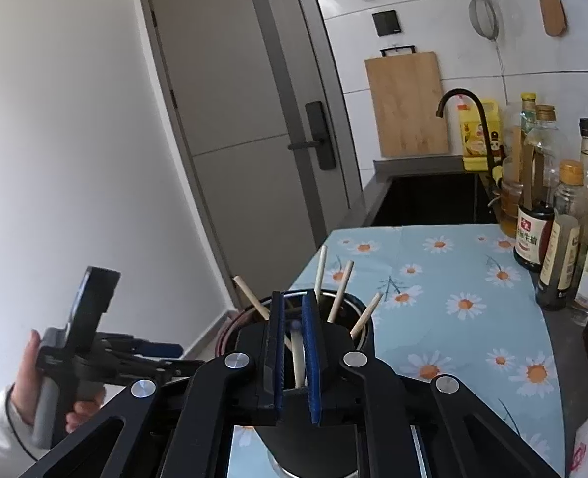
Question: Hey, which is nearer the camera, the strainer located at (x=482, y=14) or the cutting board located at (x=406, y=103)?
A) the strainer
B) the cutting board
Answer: A

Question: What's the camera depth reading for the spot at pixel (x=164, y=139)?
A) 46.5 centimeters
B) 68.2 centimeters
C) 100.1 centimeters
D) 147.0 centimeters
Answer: D

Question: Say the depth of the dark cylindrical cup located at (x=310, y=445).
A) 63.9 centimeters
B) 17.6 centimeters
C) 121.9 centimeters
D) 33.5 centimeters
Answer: B

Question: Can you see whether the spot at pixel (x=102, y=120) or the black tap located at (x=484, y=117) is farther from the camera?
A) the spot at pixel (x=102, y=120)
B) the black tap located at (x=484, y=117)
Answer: A

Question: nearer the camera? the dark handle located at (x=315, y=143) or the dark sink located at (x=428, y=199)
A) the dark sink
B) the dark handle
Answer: A

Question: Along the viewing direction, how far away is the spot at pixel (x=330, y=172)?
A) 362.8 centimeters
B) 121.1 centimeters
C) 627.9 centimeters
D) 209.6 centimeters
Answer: B

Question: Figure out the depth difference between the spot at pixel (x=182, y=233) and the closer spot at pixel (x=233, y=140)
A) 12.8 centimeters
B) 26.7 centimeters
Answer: B

